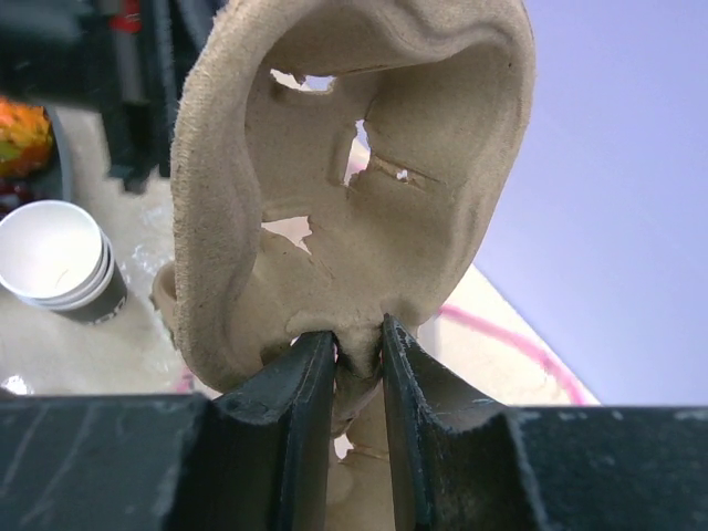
Question: Give me the range from the camera to the point at (273, 512). Measure in meters.
Answer: 0.061

Question: Give me the range from the camera to the point at (141, 347). Measure in meters.
Answer: 0.487

Question: Give me the range from the camera to the point at (68, 466). Measure in meters.
Answer: 0.031

Question: Give me the range from the camera to the point at (349, 90). Measure in meters.
Answer: 0.132

Question: Give me the range from the camera to the point at (531, 149). Measure in meters.
Answer: 0.459

Question: Give me the range from the camera to the point at (160, 70). Measure in meters.
Answer: 0.165

Question: What distance separates the point at (54, 53) from the camera (meters)?
Answer: 0.158

